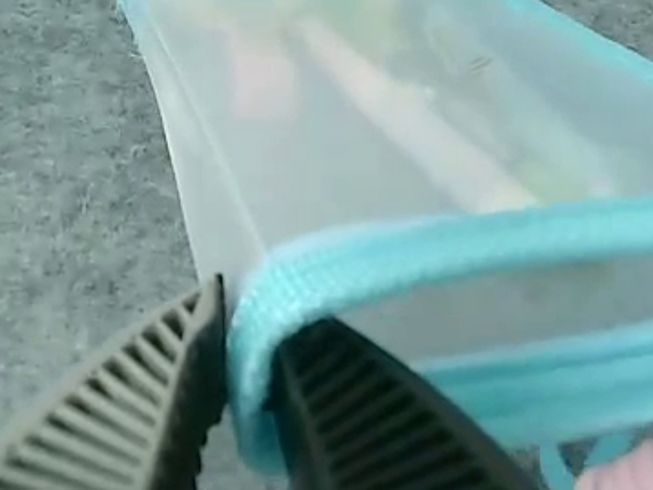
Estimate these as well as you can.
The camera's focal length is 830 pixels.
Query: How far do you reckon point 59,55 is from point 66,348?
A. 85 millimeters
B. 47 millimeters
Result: A. 85 millimeters
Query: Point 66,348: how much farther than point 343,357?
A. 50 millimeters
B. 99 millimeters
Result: B. 99 millimeters
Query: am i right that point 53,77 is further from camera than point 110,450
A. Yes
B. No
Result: A. Yes
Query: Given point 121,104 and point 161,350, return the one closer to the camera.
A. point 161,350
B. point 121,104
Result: A. point 161,350
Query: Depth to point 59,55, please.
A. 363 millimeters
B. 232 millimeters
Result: B. 232 millimeters
